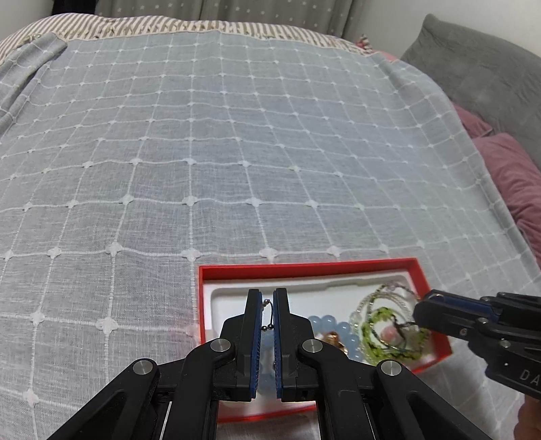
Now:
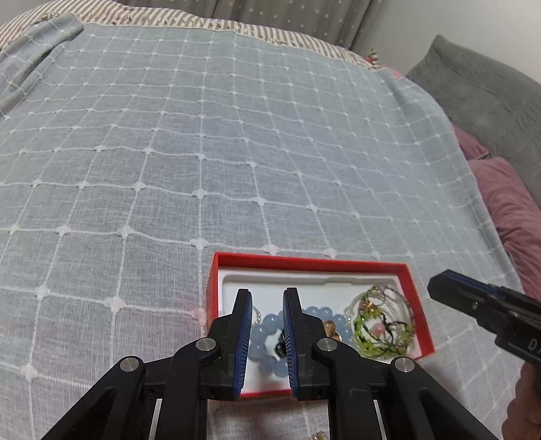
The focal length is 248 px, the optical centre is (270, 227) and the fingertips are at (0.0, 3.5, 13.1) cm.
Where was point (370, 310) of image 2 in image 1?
[379, 312]
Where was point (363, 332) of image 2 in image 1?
[373, 338]
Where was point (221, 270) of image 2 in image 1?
[209, 285]
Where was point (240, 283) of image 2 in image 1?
[232, 296]
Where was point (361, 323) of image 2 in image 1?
[370, 328]
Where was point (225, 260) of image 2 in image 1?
[212, 273]
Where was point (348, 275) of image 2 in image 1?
[352, 276]
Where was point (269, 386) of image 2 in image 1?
[272, 406]
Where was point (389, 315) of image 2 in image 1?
[400, 315]
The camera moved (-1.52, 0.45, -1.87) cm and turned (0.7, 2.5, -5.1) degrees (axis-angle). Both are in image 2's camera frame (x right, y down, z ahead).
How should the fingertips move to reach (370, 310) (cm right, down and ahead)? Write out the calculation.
In image 1: (379, 312)
Lens distortion: too large to triangulate
Depth ≈ 19.3 cm
Right of the camera ≈ 8.6 cm
Down from the camera ≈ 7.2 cm
From the fingertips = (right, down, depth) − fingertips = (8.6, 7.2, 19.3) − (0.0, 3.5, 13.1) = (8.6, 3.7, 6.2) cm
Is that point where the fingertips would close? no
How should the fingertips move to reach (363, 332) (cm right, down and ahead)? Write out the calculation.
In image 1: (373, 338)
Lens distortion: too large to triangulate
Depth ≈ 18.0 cm
Right of the camera ≈ 7.7 cm
Down from the camera ≈ 8.6 cm
From the fingertips = (right, down, depth) − fingertips = (7.7, 8.6, 18.0) − (0.0, 3.5, 13.1) = (7.7, 5.1, 4.9) cm
Is that point where the fingertips would close? no
